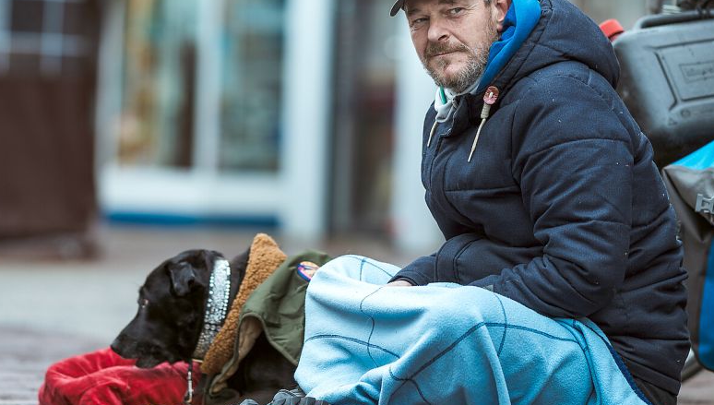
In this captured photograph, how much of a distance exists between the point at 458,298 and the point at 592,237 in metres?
0.33

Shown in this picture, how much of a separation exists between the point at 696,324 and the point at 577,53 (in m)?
1.33

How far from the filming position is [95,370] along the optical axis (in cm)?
813

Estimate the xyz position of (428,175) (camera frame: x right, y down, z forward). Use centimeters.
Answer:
(19, -7, 637)

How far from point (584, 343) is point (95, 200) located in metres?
17.7

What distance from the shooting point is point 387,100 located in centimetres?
2738

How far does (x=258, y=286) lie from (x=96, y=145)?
15.8m

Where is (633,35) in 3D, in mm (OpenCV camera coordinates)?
(871, -526, 7745)

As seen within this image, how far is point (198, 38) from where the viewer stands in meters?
32.0

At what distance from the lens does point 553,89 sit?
18.6 feet

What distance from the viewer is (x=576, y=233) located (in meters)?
5.46

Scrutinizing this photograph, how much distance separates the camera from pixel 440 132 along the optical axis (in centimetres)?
628

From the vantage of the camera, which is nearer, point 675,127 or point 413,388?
point 413,388

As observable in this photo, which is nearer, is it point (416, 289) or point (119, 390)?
point (416, 289)

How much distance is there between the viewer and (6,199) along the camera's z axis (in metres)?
22.6

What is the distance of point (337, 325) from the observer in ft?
20.1

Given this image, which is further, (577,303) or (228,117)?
(228,117)

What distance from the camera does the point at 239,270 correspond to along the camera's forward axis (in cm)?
760

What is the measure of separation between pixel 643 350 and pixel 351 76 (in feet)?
76.1

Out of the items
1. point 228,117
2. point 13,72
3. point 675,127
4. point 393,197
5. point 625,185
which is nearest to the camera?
point 625,185

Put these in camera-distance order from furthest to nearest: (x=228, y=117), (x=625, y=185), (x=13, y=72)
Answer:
(x=228, y=117), (x=13, y=72), (x=625, y=185)

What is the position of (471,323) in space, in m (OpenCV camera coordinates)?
(0.25, 0.27, 5.44)

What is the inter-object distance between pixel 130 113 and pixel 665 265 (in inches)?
1089
